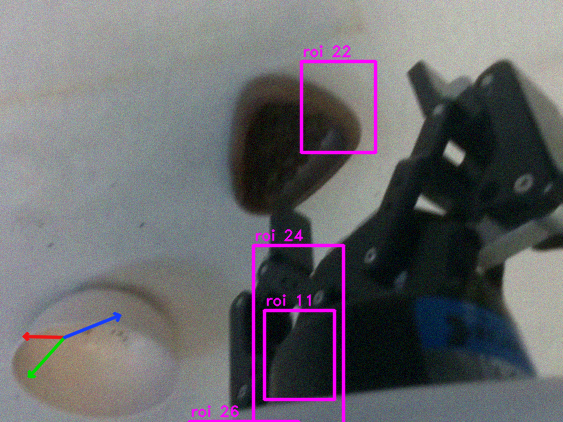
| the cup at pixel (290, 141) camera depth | 33 cm. |
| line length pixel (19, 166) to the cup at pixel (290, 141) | 17 cm. |
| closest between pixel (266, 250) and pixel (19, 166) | Pixel (19, 166). |
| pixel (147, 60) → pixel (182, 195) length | 9 cm. |
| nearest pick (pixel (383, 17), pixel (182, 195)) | Pixel (383, 17). |
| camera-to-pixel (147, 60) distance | 30 cm. |
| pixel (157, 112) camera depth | 32 cm. |
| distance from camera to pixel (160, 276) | 41 cm. |
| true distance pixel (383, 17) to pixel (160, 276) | 24 cm. |
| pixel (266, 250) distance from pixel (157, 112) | 13 cm. |
